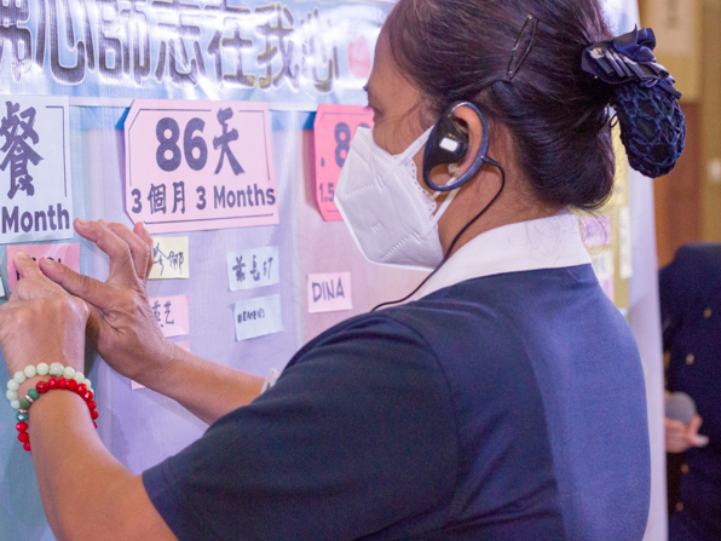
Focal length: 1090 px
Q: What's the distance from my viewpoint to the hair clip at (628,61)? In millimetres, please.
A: 902 millimetres
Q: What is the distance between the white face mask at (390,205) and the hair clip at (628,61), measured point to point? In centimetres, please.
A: 25 centimetres
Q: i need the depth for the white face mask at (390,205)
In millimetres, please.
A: 1018 millimetres
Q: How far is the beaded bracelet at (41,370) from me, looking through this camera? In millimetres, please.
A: 943 millimetres
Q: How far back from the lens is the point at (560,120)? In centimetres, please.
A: 93 centimetres
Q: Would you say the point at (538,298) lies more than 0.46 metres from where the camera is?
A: Yes
